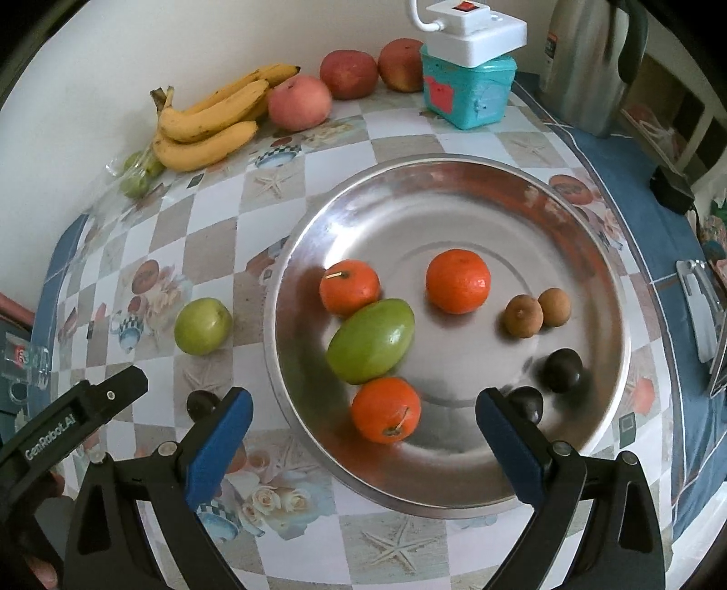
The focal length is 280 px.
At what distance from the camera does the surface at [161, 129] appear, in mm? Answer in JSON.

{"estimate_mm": 229}

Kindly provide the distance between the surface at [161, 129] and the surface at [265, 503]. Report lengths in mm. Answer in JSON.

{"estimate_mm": 419}

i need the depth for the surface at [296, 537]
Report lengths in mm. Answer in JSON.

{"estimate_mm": 137}

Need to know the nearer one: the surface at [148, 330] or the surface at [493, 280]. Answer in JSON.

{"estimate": "surface at [493, 280]"}

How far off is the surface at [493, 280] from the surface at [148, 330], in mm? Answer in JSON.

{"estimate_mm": 297}

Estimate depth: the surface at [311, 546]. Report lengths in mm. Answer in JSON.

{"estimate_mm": 133}

